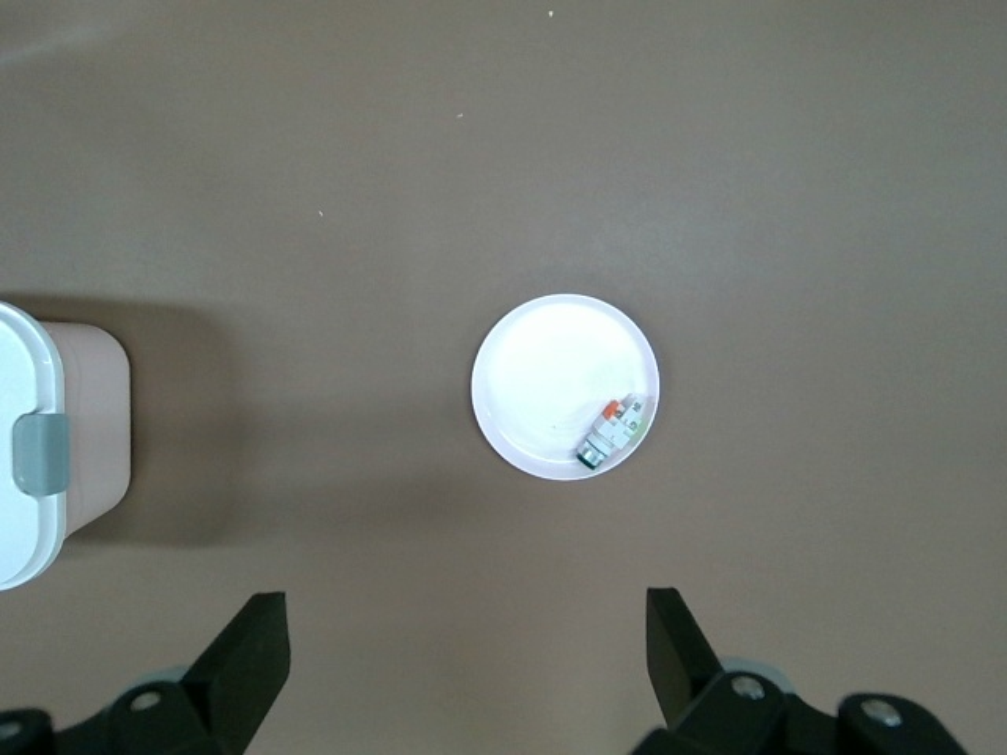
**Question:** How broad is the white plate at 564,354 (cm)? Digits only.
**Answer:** 18.3

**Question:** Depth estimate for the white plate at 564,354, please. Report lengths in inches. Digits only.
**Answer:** 24.0

